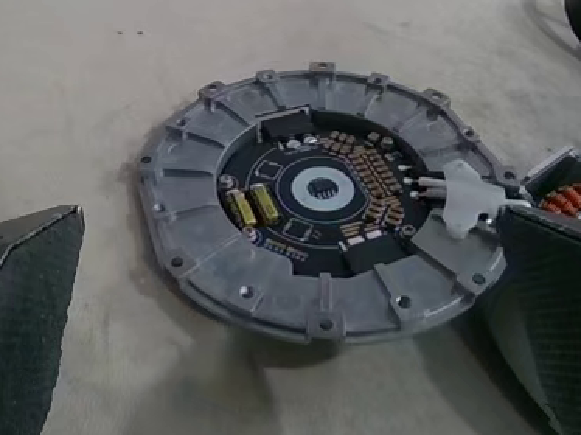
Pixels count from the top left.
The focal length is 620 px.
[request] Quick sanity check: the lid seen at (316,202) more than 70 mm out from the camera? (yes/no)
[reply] yes
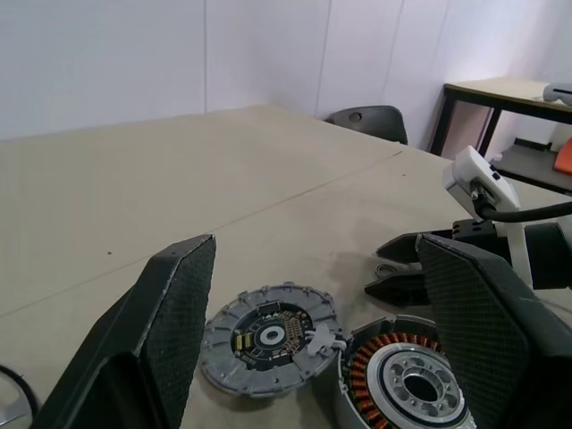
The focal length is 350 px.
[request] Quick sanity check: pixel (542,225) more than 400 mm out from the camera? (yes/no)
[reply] no
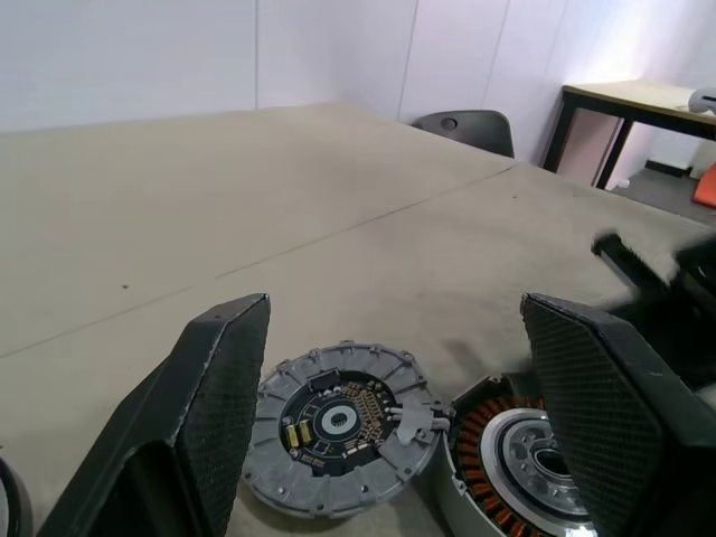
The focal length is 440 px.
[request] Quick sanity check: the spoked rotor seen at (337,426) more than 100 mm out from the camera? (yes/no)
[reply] yes
